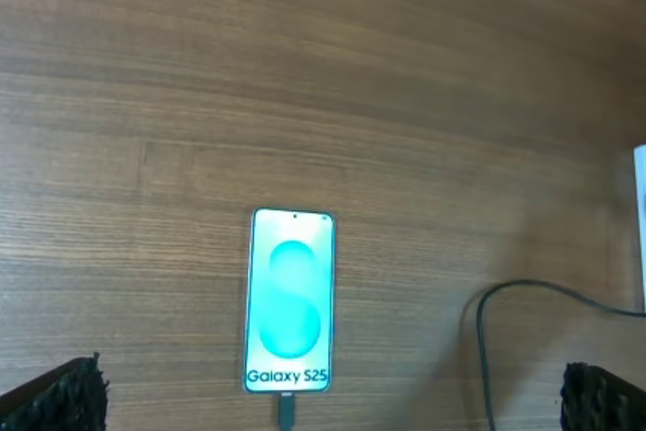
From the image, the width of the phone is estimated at 69 mm.
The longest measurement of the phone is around 144 mm.
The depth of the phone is 395 mm.
